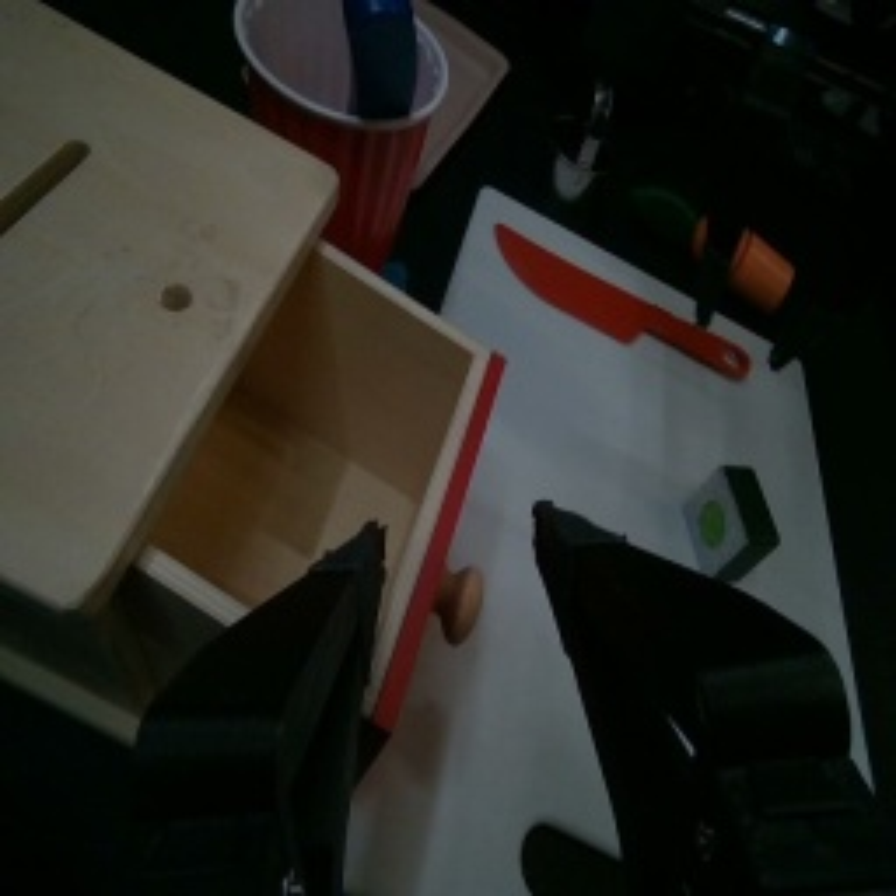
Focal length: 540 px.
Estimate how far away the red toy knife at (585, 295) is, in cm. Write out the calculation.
Physical size ≈ 17.8 cm
Edges: (498, 250), (744, 376)
Size in the image = sqrt((744 - 498)^2 + (376 - 250)^2) = 276 px
Distance = focal length * physical size / size in the image = 540 * 17.8 / 276 = 34.8 cm
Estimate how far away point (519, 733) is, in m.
0.223
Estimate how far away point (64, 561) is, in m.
0.113
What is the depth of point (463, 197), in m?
0.372
